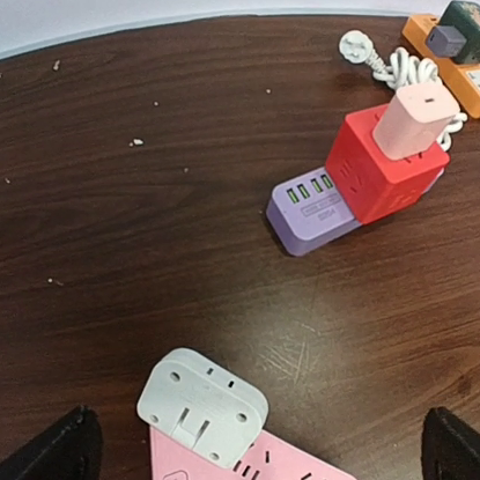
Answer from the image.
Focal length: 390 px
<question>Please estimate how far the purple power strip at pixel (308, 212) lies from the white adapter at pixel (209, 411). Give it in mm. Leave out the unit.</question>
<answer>158</answer>
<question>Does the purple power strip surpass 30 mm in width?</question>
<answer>yes</answer>
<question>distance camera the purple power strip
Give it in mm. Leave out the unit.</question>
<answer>285</answer>
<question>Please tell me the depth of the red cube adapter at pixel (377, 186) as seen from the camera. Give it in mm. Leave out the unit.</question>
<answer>244</answer>
